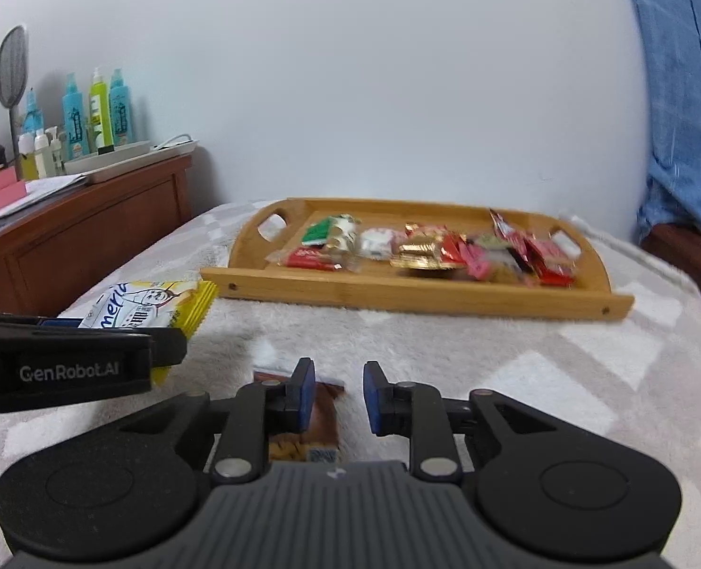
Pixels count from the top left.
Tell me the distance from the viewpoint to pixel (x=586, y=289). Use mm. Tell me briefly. Depth: 278 mm.
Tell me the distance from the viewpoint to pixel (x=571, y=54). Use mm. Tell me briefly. Depth: 465 mm.
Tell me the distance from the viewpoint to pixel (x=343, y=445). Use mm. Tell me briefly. Depth: 175 mm.
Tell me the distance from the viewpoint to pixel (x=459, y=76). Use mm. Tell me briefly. Depth: 542 mm.
